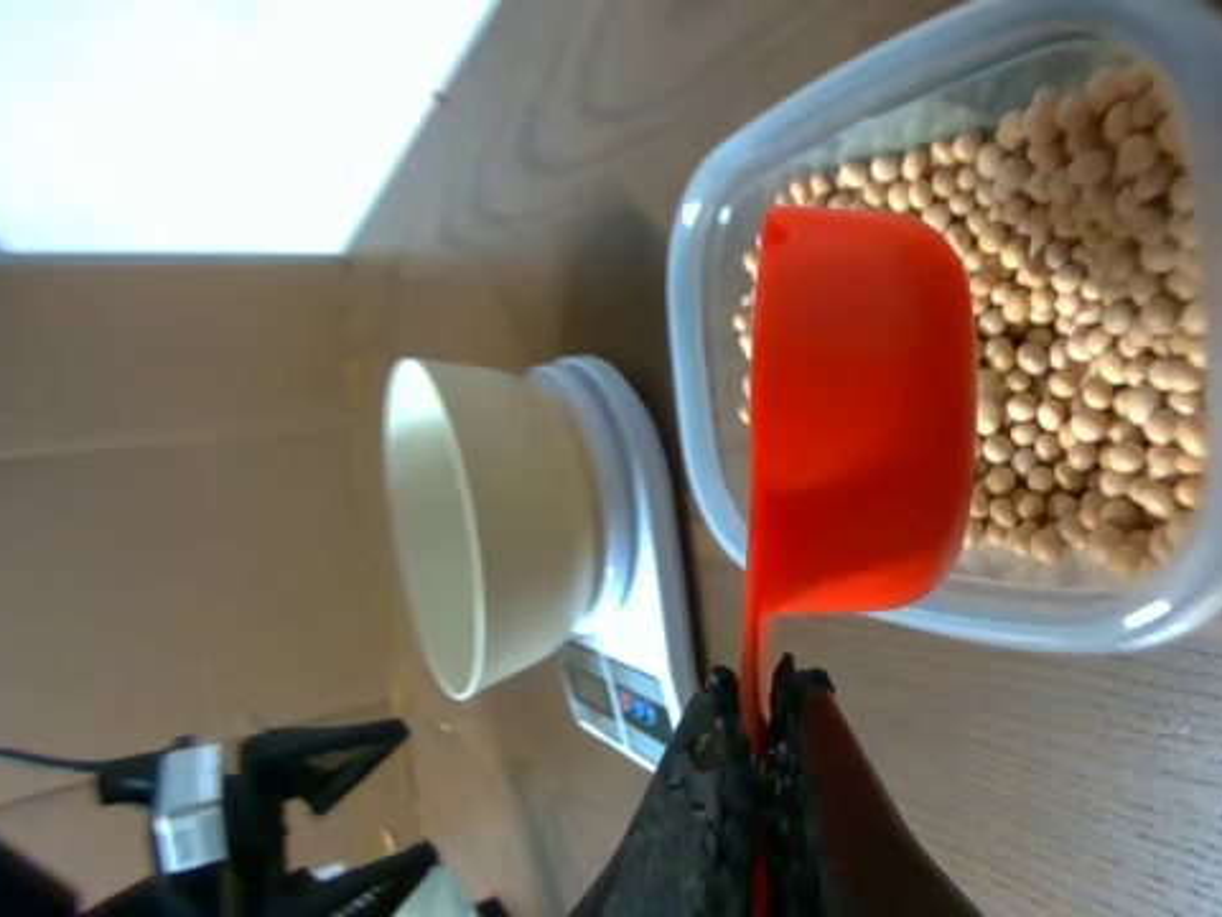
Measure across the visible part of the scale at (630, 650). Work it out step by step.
Actual size ≈ 21.8 cm
Edges: (592, 357), (639, 762)
Size in pixels = √((639 - 592)² + (762 - 357)²) = 408 px
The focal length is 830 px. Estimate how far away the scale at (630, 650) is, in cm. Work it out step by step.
Distance = focal length × actual size / size in pixels = 830 × 21.8 / 408 = 44.3 cm
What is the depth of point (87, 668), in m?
0.955
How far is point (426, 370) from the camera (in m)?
0.372
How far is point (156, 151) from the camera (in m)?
0.698
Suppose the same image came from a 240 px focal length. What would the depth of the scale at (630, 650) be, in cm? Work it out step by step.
Distance = focal length × actual size / size in pixels = 240 × 21.8 / 408 = 12.8 cm
